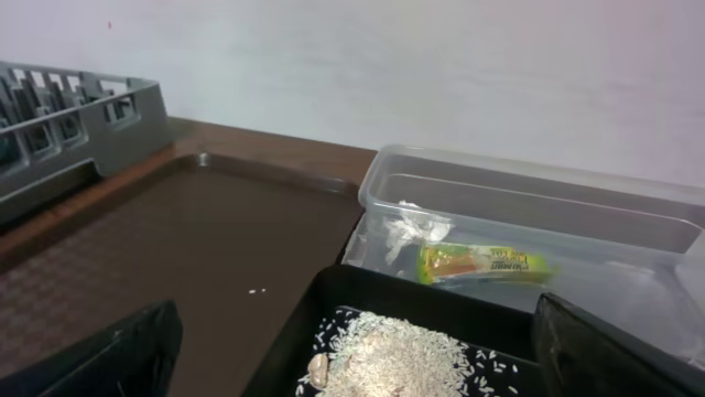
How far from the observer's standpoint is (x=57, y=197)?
438mm

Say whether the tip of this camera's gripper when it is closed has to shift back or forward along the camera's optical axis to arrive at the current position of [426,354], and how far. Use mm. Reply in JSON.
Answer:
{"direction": "forward", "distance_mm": 181}

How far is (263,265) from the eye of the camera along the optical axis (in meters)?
0.354

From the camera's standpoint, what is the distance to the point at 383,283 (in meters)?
0.299

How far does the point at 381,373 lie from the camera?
258mm

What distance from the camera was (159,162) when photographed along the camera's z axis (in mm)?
546

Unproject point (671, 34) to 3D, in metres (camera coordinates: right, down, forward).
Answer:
(0.399, -0.201, 0.440)

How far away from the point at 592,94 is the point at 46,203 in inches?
28.45

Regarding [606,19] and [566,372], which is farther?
[606,19]

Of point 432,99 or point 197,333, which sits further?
point 432,99

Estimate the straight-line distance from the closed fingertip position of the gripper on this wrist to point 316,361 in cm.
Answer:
19.4

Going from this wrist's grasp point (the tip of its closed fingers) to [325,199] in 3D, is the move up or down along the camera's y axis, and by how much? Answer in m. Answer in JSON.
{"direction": "up", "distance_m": 0.032}

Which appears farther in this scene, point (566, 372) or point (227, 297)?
point (227, 297)

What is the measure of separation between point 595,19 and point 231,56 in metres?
0.556

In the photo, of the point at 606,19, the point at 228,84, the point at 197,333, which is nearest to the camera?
the point at 197,333

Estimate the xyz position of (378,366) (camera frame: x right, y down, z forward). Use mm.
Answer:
(21, 125, 263)

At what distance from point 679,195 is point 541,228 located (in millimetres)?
126

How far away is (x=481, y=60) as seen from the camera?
51.6 centimetres

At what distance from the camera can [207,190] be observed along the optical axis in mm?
474

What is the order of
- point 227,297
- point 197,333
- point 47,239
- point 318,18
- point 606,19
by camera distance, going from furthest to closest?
point 318,18
point 606,19
point 47,239
point 227,297
point 197,333

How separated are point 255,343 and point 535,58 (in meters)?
0.502

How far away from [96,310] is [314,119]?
0.440m

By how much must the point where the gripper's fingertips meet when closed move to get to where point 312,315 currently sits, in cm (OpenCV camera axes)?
(-3.0, 6.3, 19.9)

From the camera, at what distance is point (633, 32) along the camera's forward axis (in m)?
0.450

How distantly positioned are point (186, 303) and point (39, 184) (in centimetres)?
26.8

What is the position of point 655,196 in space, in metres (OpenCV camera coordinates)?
(0.299, 0.000, 0.345)

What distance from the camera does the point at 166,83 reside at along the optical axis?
0.700 meters
